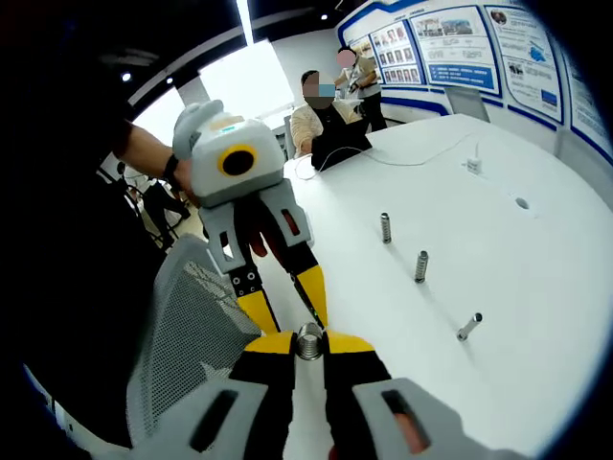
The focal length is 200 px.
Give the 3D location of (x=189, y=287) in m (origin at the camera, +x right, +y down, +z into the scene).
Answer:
(-0.194, 0.079, 0.274)

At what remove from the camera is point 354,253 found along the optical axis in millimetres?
344

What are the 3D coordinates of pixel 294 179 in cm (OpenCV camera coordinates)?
(-5.3, -19.4, 65.8)

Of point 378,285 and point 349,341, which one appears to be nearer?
point 349,341

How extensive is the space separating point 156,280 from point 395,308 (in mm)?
348

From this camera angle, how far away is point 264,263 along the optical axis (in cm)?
40.3

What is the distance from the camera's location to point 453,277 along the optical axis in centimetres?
24.1

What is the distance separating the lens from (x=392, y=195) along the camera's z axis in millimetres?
424

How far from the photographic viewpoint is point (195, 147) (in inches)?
4.36

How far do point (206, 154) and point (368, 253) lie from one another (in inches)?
11.35

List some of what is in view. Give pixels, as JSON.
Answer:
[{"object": "spring", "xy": [306, 339]}]

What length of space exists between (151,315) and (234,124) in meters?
0.27

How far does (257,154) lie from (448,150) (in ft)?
2.10

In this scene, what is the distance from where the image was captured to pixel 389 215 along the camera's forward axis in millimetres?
383

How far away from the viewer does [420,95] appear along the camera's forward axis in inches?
81.92

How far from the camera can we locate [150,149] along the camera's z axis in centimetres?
19.5

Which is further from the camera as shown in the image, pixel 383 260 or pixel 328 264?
pixel 328 264

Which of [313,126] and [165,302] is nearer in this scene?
[165,302]
